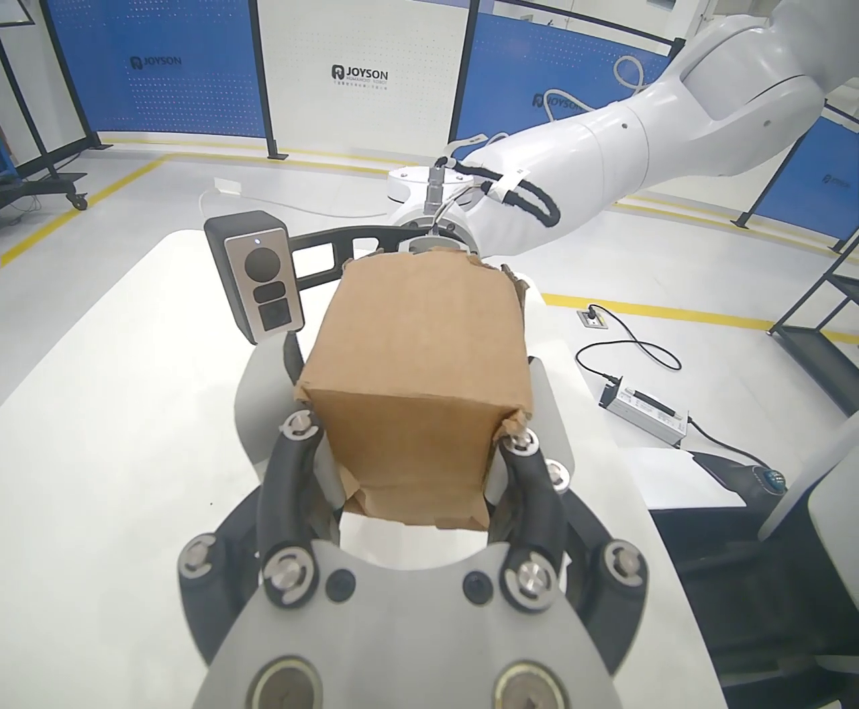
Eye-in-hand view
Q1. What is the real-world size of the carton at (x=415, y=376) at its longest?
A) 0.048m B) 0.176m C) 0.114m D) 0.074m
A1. C)

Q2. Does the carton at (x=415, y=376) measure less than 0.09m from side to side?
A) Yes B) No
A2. A)

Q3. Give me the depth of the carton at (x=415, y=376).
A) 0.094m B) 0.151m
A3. A)

